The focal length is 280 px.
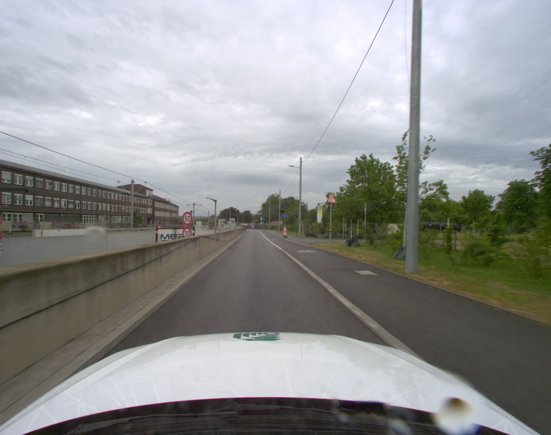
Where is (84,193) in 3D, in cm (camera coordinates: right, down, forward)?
(-5191, -634, 7274)

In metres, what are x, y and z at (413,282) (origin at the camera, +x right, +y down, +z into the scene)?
(3.46, 1.63, 7.51)

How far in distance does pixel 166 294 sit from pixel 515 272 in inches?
406

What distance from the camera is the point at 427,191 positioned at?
1230cm

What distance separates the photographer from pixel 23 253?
13268 millimetres

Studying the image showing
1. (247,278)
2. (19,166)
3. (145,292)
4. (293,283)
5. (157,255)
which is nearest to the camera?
(145,292)

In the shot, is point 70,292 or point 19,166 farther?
point 19,166

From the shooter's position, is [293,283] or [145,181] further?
[145,181]

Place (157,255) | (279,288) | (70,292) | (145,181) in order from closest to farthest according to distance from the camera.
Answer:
(70,292), (157,255), (279,288), (145,181)

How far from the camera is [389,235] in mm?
15931

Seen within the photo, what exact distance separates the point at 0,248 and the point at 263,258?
38.2ft

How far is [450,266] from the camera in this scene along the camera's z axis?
33.9ft

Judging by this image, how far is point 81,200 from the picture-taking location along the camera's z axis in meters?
71.1

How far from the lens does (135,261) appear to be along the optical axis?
17.2ft

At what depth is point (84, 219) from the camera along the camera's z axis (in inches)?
2873

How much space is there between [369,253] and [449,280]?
7077mm

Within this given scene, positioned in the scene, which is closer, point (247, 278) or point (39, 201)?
point (247, 278)

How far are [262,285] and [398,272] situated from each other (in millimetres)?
4203

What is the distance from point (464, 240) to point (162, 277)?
13.6 m

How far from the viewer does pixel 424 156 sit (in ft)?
42.9

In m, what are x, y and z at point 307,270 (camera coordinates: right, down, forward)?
(0.98, 1.71, 9.41)

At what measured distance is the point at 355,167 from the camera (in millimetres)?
64629

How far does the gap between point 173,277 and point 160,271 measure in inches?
35.3
